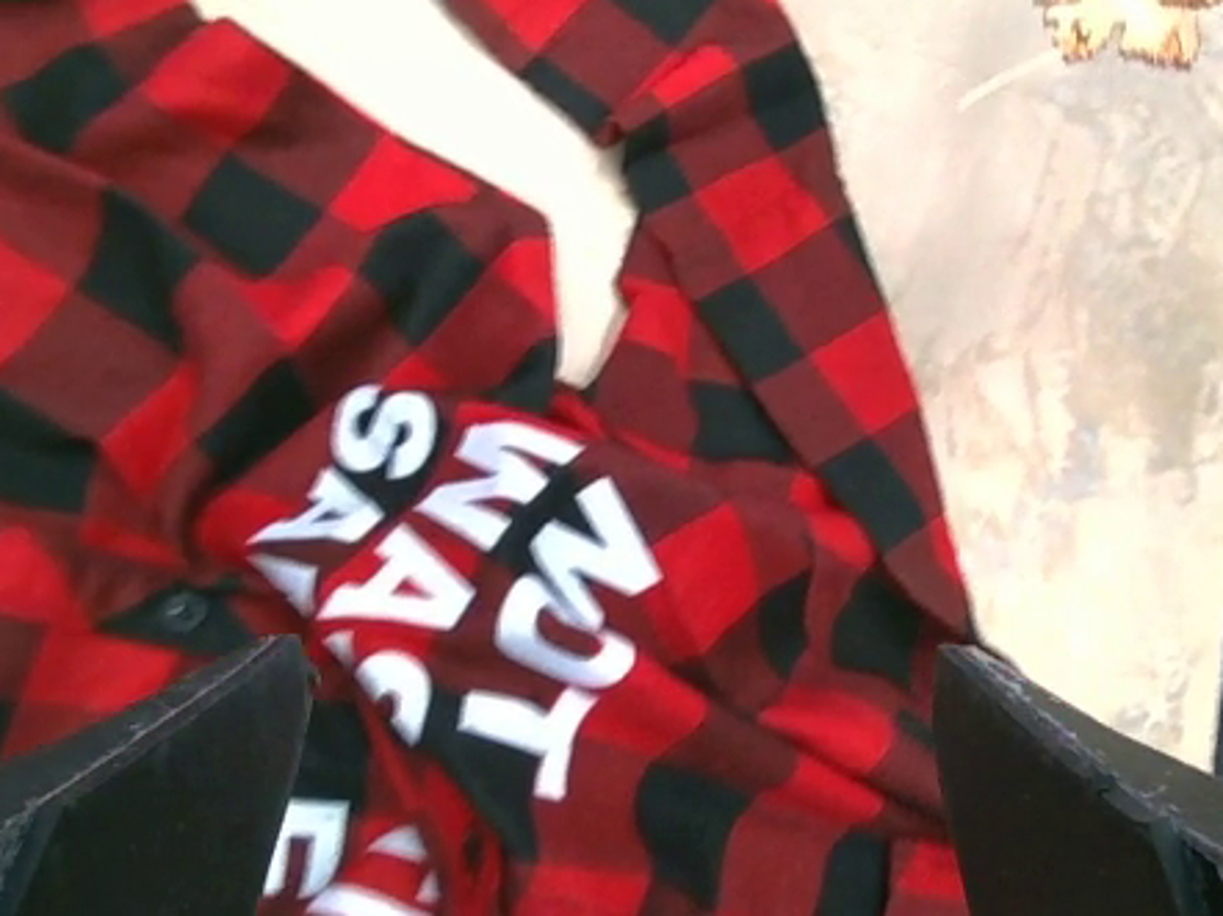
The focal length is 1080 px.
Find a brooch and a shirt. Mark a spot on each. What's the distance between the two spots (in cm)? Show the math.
Brooch: pixel (1133, 9), depth ≈ 27.6 cm
Shirt: pixel (48, 286), depth ≈ 32.8 cm
Gap across the image ≈ 31.7 cm
Depth gap = 32.8 - 27.6 = 5.2 cm
Distance = √(gap across the image² + depth gap²) = √(31.7² + 5.2²) = 32.1 cm
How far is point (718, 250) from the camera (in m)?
0.411
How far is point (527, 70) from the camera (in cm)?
41.0
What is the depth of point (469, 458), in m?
0.305
